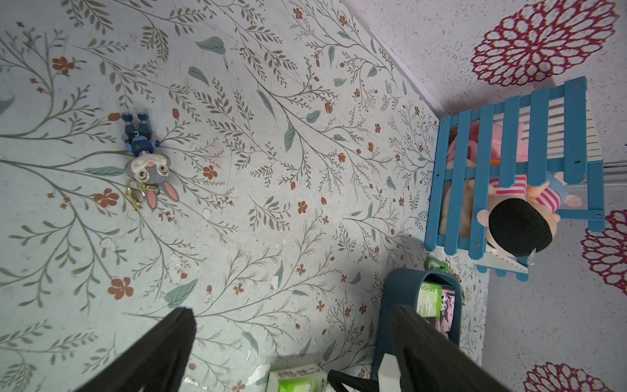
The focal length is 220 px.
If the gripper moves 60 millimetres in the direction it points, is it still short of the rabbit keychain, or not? Yes
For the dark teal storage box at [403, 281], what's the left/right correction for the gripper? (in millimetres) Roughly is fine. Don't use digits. Right one hundred seventy-seven millimetres
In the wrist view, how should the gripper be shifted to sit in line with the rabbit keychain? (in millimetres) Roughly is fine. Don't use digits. Left one hundred twenty-nine millimetres, up twenty millimetres
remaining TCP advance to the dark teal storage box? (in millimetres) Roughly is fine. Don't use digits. Two hundred two millimetres
